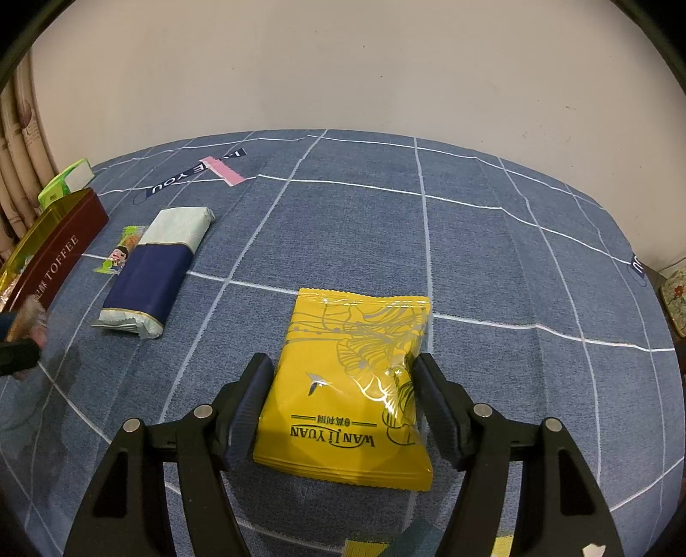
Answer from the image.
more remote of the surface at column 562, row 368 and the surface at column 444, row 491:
The surface at column 562, row 368.
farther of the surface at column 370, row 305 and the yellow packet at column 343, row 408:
The surface at column 370, row 305.
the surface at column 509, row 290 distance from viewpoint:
15.1 cm.
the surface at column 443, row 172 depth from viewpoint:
24.9 cm.
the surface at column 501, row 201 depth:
22.0 cm.
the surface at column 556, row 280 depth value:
15.7 cm.
